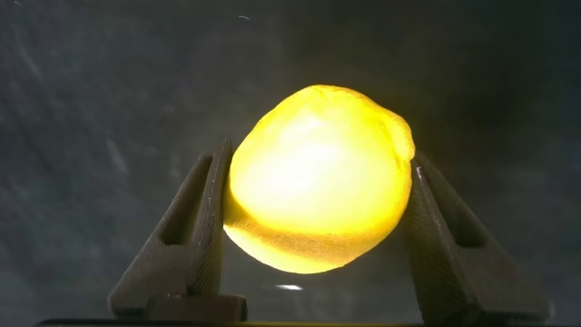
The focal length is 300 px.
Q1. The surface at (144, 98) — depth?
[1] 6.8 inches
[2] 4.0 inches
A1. 1

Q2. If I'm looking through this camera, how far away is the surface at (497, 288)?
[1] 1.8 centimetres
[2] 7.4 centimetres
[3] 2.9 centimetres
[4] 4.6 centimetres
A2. 2

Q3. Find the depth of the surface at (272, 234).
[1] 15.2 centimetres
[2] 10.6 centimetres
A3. 2

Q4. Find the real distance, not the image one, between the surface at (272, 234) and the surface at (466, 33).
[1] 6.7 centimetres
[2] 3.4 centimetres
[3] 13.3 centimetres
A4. 3

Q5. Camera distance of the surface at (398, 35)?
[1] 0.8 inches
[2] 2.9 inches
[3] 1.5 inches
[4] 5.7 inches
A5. 4

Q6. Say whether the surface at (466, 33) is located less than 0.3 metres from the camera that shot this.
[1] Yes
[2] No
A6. 1

